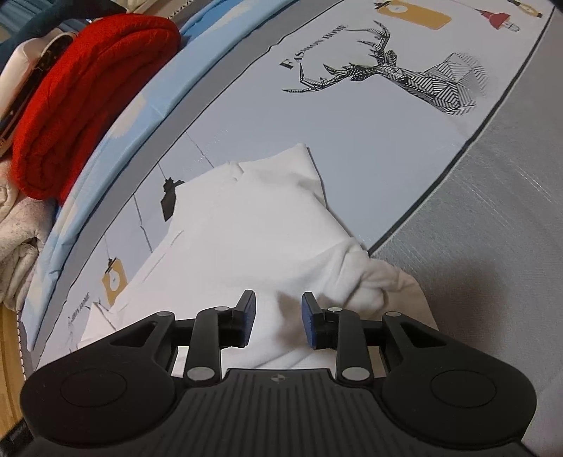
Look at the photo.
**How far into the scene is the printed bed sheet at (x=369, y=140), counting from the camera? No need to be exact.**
22 cm

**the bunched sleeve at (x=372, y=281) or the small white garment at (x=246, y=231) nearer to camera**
the bunched sleeve

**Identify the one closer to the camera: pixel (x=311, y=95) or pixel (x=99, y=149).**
pixel (x=311, y=95)

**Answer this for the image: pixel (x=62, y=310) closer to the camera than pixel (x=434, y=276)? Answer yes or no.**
no

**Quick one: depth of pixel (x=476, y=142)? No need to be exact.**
18 cm

